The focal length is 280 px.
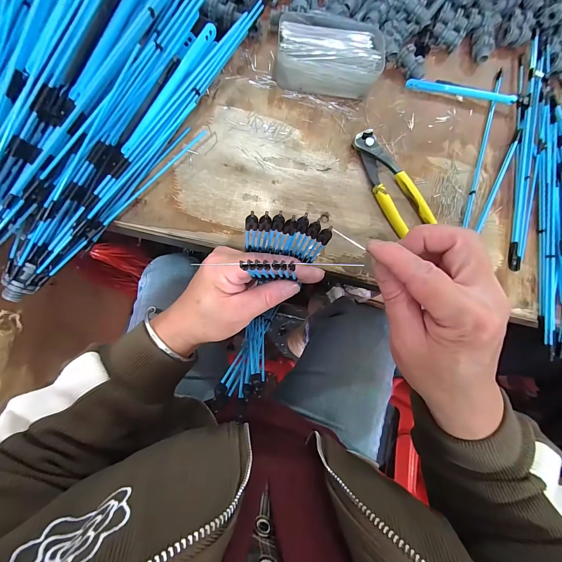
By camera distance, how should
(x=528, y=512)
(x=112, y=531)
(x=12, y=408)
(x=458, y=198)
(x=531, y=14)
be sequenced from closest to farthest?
(x=112, y=531) < (x=528, y=512) < (x=12, y=408) < (x=458, y=198) < (x=531, y=14)

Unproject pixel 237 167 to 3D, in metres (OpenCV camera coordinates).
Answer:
(-0.048, -0.127, 0.317)

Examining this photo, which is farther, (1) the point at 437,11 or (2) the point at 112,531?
(1) the point at 437,11

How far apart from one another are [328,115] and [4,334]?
18.65 inches

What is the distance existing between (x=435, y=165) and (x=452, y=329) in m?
0.280

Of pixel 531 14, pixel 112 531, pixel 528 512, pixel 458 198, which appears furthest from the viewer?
pixel 531 14

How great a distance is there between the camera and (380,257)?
0.176m

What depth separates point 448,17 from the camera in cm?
37.0

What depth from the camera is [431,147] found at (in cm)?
35.9

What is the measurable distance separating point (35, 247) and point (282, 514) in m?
0.282

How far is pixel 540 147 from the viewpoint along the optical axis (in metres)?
0.362

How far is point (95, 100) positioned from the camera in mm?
233

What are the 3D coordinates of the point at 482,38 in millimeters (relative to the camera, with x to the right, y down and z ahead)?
(269, -323, 377)

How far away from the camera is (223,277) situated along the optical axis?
21.5cm

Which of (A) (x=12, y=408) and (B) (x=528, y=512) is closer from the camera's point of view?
(B) (x=528, y=512)

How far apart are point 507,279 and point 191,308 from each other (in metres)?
0.371

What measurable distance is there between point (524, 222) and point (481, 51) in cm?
23.9

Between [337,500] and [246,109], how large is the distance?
1.220 feet

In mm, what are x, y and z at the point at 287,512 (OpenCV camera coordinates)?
(4, 137, 169)

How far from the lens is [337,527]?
16.0 centimetres

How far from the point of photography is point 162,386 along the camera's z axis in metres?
0.266

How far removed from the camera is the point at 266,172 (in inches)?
12.64

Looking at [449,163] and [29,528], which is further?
[449,163]
